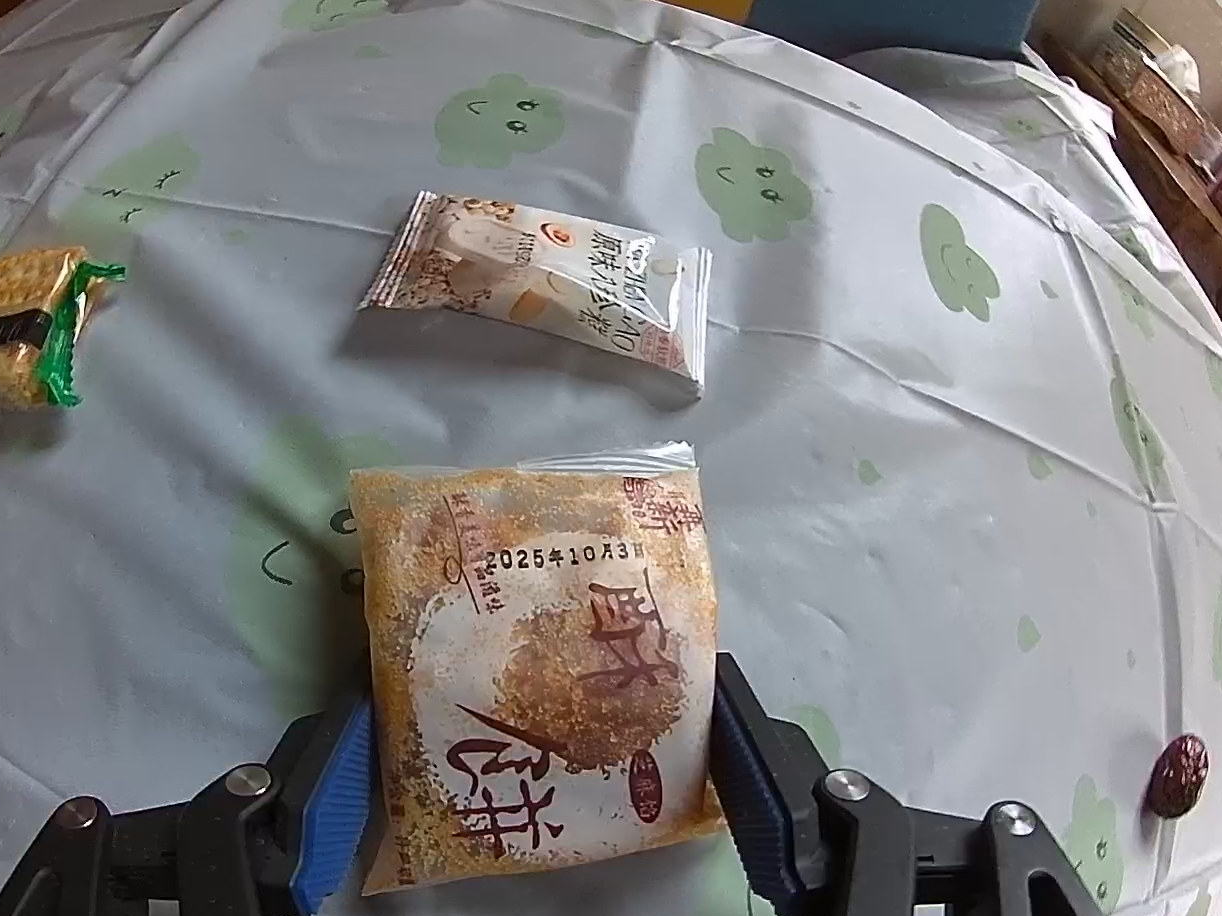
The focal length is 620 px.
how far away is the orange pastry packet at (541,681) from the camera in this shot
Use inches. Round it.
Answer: 4in.
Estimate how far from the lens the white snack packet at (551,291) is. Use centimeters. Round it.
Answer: 15cm.
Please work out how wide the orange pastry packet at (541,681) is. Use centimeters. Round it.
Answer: 6cm.
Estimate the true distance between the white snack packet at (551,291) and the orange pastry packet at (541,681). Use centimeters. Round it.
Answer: 9cm.
